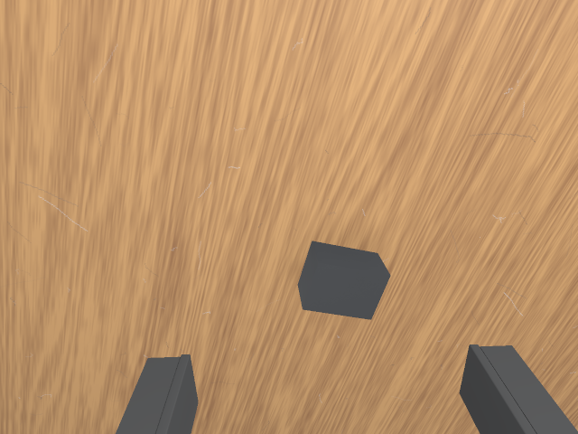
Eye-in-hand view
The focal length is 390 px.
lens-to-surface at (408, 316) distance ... 21.9 cm
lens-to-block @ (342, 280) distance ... 17.9 cm
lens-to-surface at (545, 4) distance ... 15.4 cm
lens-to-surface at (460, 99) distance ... 16.8 cm
